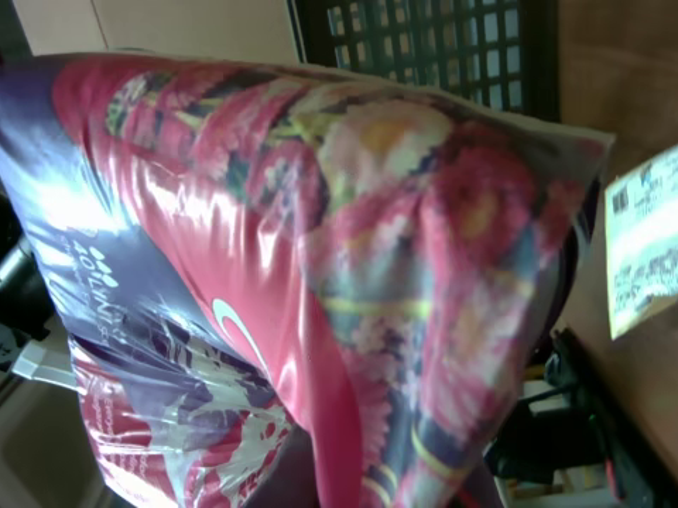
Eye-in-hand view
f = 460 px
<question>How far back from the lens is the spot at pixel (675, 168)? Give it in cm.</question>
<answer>The camera sees the spot at pixel (675, 168) at a depth of 25.7 cm.</answer>
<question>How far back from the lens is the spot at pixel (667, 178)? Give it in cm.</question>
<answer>The camera sees the spot at pixel (667, 178) at a depth of 26.5 cm.</answer>
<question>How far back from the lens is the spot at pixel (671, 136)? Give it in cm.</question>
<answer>The camera sees the spot at pixel (671, 136) at a depth of 31.5 cm.</answer>
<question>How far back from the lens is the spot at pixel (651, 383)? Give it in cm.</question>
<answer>The camera sees the spot at pixel (651, 383) at a depth of 40.1 cm.</answer>
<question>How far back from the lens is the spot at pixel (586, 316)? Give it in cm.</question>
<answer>The camera sees the spot at pixel (586, 316) at a depth of 51.0 cm.</answer>
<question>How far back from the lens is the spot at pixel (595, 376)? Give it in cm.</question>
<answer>The camera sees the spot at pixel (595, 376) at a depth of 51.6 cm.</answer>
